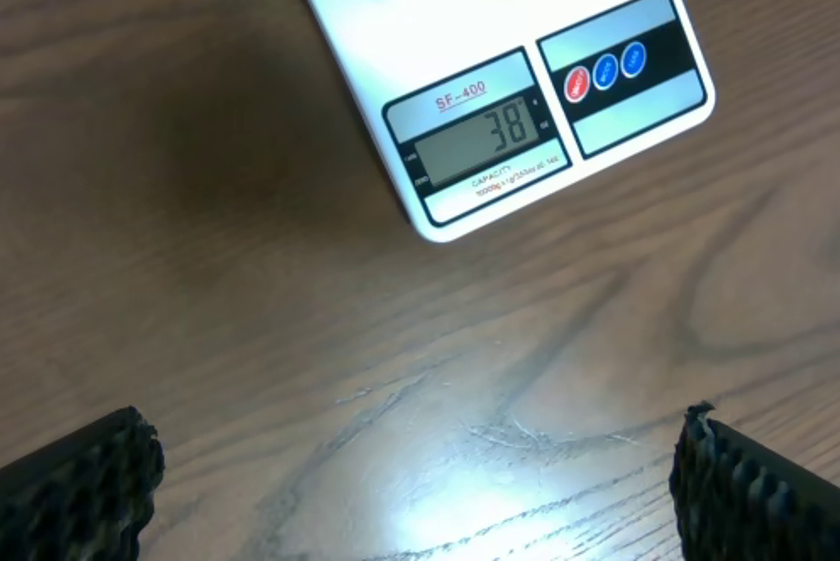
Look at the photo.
<question>What's the depth to the scale at pixel 520,55? Report lengths in mm. Return JSON.</question>
<answer>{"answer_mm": 233}</answer>
<question>how far do my fingers have to go to hit the display at pixel 497,129, each way
Report lengths in mm. Return JSON. Use signs: + is left and down and forward.</question>
<answer>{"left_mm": -32, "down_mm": -18, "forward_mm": 161}</answer>
<question>Is the scale at pixel 520,55 on the left or right of the gripper as seen in the photo? Return JSON.</question>
<answer>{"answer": "right"}</answer>
